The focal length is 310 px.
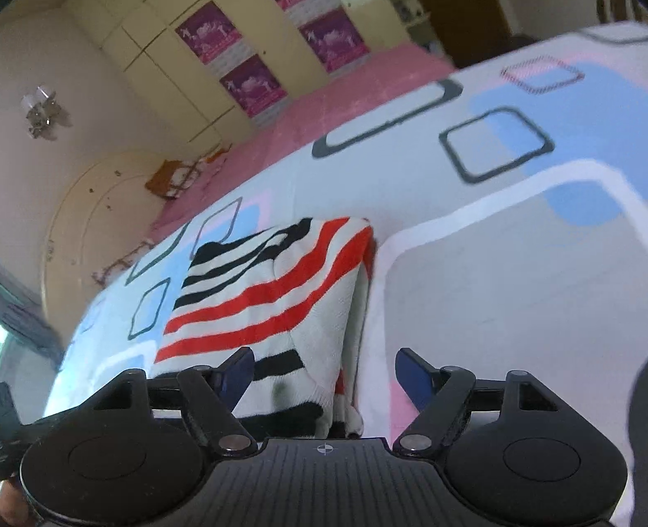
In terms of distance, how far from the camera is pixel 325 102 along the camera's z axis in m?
1.415

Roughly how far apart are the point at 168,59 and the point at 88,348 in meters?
2.316

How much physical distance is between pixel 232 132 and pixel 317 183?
2.341 meters

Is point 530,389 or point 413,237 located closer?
point 530,389

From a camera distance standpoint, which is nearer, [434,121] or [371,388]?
[371,388]

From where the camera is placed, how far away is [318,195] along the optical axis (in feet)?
1.241

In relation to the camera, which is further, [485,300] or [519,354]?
[485,300]

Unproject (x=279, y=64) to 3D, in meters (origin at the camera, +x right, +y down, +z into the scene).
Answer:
(-0.341, -1.533, 1.994)

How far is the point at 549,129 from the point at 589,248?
15.8 cm

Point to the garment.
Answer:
(264, 291)

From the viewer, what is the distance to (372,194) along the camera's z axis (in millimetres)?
318

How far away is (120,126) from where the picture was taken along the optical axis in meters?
1.690

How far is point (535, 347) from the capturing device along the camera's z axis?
143 mm

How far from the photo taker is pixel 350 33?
1.838m

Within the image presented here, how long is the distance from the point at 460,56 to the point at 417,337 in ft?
9.719

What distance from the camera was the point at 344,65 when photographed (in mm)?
2016

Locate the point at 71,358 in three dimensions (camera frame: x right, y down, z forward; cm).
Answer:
(-71.8, 25.5, 62.2)

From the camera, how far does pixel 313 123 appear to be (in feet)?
4.204
